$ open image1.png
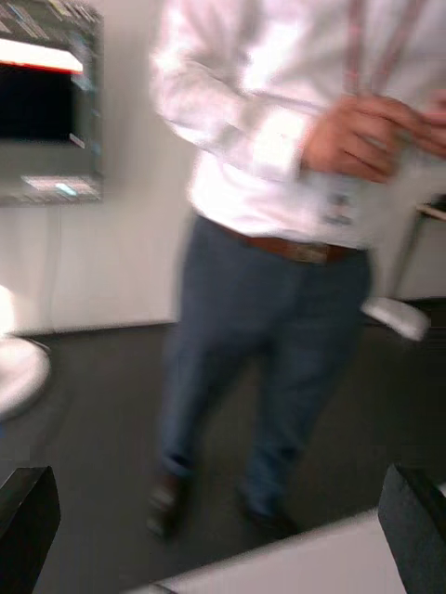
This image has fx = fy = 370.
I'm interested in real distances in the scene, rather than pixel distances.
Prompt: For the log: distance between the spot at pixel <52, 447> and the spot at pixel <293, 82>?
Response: Around 1.42m.

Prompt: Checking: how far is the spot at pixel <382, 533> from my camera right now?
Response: Around 0.44m.

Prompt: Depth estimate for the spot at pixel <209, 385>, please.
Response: Around 0.83m.

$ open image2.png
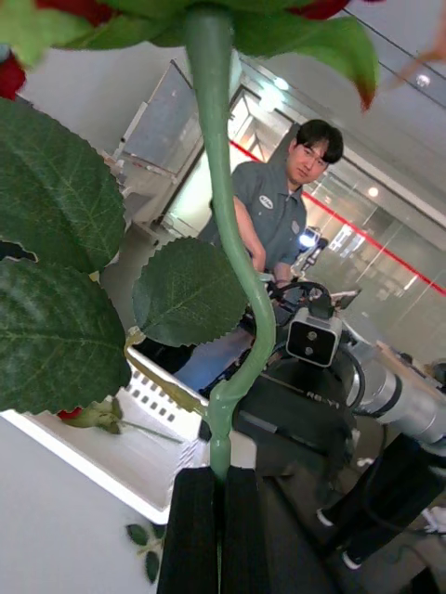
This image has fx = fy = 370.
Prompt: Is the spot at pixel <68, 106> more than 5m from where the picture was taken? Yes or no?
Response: No.

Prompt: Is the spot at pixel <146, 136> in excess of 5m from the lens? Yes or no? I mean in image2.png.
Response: No.

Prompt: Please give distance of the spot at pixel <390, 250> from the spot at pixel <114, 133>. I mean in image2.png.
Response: Around 3.88m.

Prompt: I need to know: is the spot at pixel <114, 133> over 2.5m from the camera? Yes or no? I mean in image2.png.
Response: Yes.

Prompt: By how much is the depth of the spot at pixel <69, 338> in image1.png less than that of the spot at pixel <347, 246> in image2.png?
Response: 3.31m.

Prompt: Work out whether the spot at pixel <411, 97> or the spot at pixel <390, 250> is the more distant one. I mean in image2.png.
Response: The spot at pixel <390, 250>.

